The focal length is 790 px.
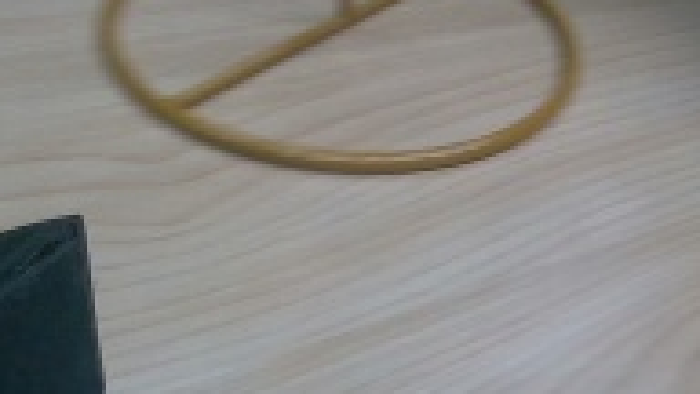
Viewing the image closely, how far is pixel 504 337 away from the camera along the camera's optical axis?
0.18 m

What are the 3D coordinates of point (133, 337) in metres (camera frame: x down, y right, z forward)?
(0.030, -0.046, 0.171)

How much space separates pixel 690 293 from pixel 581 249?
1.13 inches

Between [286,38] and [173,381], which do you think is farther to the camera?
[286,38]

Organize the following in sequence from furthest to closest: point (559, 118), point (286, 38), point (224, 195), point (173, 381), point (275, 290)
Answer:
point (286, 38), point (559, 118), point (224, 195), point (275, 290), point (173, 381)

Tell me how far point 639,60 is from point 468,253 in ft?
0.41

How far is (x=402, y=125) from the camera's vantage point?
0.23 metres

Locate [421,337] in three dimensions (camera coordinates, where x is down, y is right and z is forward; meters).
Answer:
(0.031, 0.016, 0.175)

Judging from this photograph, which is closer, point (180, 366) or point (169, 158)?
point (180, 366)

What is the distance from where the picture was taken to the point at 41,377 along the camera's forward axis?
79 millimetres

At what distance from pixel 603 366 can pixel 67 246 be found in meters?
0.13

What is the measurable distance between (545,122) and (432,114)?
1.35 inches

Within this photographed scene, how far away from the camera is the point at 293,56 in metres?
0.26

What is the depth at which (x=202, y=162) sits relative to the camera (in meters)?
0.22

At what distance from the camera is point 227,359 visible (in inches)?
6.63

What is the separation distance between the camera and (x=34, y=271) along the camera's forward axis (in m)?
0.08

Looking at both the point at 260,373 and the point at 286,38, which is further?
the point at 286,38

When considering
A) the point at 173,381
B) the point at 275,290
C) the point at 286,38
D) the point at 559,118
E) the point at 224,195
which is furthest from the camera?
the point at 286,38

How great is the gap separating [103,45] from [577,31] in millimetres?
164

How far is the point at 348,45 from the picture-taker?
0.27 meters

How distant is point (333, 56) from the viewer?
10.33 inches

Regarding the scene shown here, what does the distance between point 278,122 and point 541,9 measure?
4.77 inches

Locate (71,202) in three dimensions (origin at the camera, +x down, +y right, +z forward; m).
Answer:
(0.002, -0.069, 0.202)
